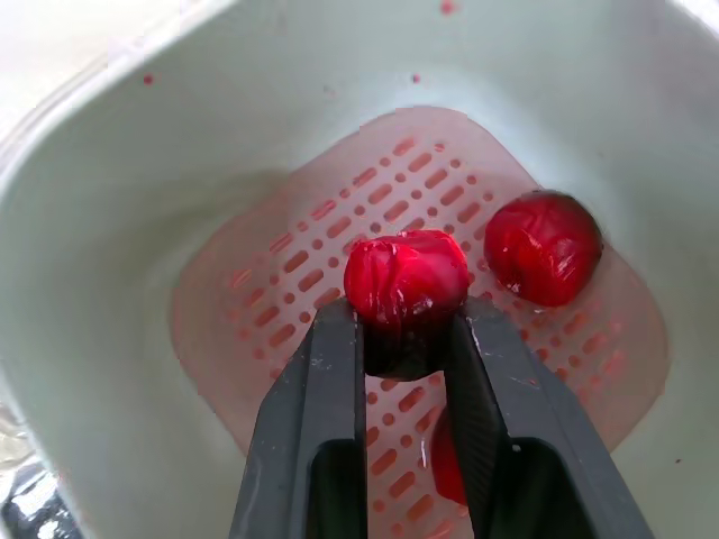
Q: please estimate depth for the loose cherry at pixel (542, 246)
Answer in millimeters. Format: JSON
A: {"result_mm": 117}
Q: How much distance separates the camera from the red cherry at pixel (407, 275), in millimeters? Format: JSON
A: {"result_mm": 77}
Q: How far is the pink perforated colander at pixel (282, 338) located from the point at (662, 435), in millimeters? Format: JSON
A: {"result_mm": 103}
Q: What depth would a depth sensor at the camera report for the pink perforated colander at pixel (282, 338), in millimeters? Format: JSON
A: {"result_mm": 130}
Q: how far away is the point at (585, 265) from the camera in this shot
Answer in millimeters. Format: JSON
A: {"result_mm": 119}
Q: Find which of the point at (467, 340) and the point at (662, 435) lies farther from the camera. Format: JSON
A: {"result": "point at (662, 435)"}
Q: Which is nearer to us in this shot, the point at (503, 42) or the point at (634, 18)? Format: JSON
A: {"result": "point at (634, 18)"}
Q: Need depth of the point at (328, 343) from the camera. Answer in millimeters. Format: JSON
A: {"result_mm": 74}
